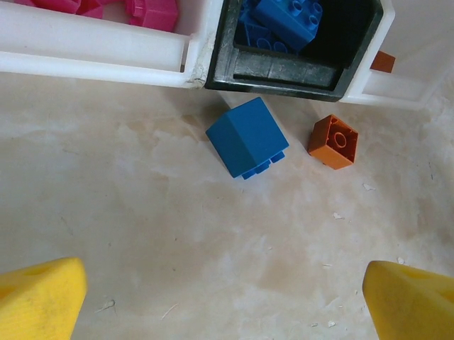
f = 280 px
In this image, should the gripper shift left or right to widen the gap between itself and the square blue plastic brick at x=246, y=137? Left.
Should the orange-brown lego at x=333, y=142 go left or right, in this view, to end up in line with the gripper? Left.
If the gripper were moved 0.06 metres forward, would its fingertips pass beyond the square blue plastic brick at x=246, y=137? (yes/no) No.
